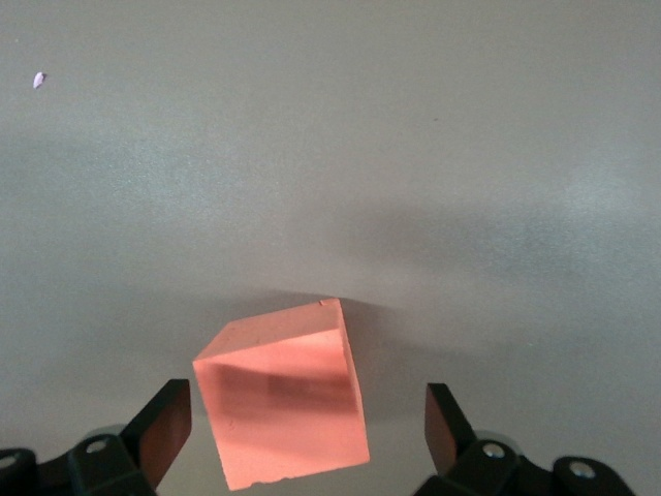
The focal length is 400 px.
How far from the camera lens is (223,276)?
21.8 centimetres

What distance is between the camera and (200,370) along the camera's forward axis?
164 millimetres

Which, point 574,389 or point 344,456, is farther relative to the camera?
point 574,389

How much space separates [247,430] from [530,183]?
0.182 m

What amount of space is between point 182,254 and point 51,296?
80mm

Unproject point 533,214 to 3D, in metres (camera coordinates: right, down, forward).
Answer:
(0.105, -0.020, 0.209)

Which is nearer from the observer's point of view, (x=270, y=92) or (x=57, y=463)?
(x=57, y=463)

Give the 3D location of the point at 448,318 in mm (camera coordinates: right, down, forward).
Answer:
(62, 36, 217)

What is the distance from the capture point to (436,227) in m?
0.212

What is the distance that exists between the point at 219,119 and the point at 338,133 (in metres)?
0.063

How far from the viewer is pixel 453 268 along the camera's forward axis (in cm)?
21.4

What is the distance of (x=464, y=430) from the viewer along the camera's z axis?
0.384ft

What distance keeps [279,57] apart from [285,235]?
91 millimetres

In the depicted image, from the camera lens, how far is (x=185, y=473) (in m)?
0.233

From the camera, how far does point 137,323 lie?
8.78 inches

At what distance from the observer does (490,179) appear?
0.208 m

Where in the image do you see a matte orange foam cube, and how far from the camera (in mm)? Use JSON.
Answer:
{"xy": [284, 398], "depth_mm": 164}

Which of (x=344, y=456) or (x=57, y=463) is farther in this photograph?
(x=344, y=456)
